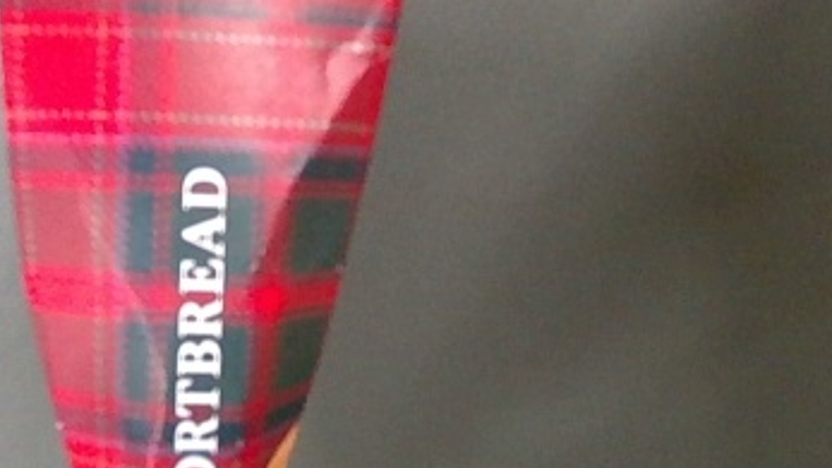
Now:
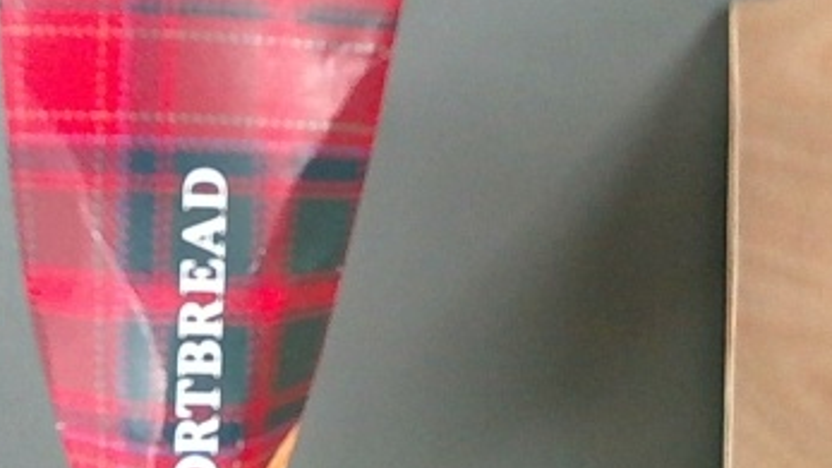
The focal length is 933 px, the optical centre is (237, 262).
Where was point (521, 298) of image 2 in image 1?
[613, 222]
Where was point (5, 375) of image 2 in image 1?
out of view
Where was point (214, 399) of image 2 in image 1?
moved
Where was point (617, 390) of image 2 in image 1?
[810, 350]
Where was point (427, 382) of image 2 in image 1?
[469, 403]
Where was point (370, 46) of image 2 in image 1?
moved
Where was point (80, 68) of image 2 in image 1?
moved
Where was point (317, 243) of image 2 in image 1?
moved
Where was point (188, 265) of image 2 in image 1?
moved
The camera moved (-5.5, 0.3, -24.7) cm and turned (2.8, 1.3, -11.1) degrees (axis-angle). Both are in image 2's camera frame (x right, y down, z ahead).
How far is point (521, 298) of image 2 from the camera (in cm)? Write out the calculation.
Match in image 1: (613, 222)
Lens distortion: small
With the camera's turn undone = (613, 222) rotated by (-2.8, -1.3, 11.1) degrees = (585, 338)
Disparity in x = 585 - 521 = 64 px
Pixels from centre = 585 - 237 = 348 px
Depth = (focal length × move right - pixels from centre × move ahead) / disparity = (933 × (-5.5) - 348 × (-24.7)) / 64 = (-5131.5 - (-8595.6)) / 64 = 3464.1 / 64 = 54.1 cm
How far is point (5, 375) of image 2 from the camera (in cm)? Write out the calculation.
Match in image 1: out of view, so can't triangulate
Estimated depth ≈ 54.3 cm
